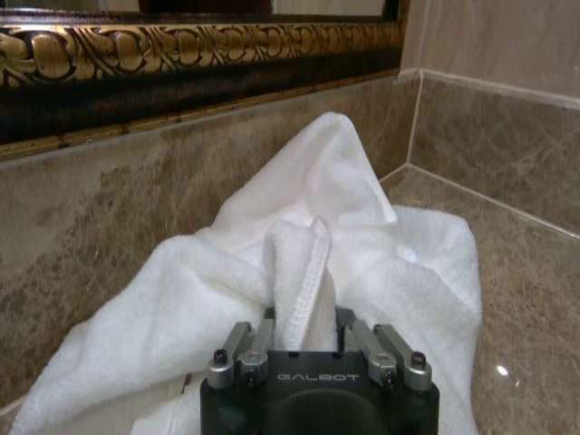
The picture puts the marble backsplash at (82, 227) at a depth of 0.193m.
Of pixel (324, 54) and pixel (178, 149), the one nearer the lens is pixel (178, 149).
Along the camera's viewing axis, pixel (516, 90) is 0.401m out.
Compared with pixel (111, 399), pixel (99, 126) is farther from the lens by 0.025m.
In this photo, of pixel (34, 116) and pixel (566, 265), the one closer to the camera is pixel (34, 116).
